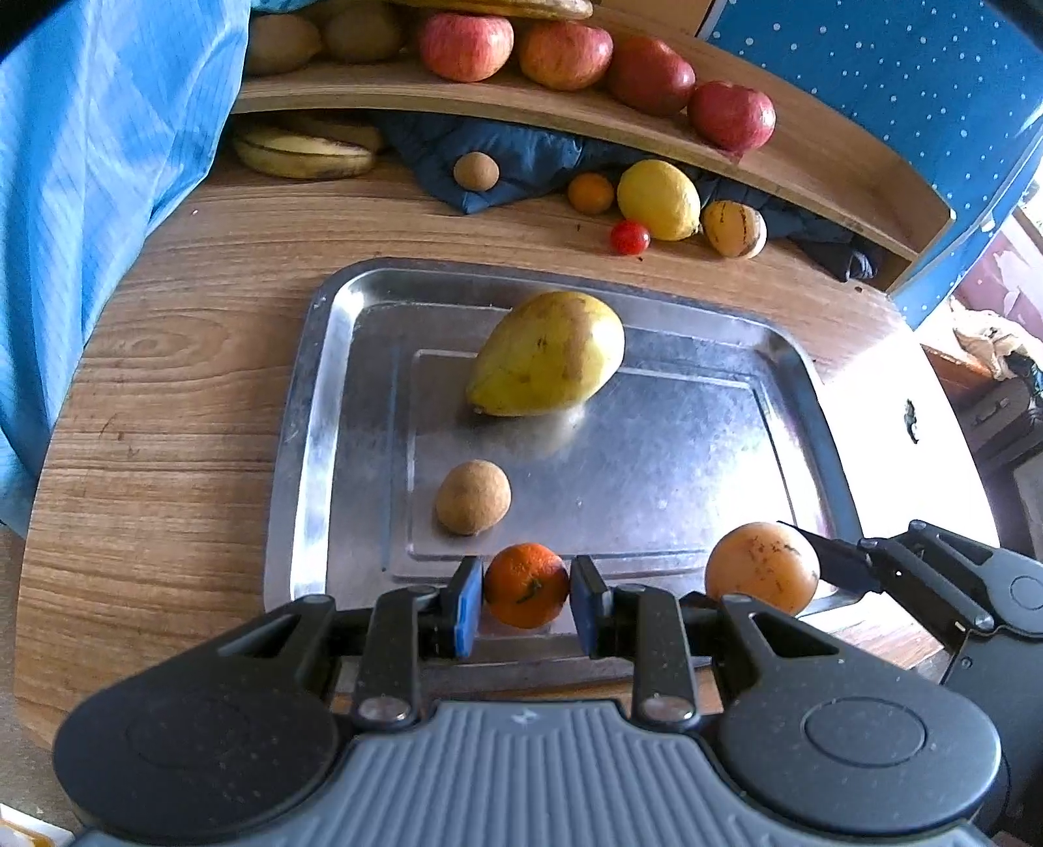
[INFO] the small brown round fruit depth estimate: 7 inches
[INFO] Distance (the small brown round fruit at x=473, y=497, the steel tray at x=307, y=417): 3 inches
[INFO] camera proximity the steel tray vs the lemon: the steel tray
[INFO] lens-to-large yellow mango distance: 7 inches
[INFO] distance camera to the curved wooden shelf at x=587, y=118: 11 inches
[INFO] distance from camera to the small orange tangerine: 5 inches
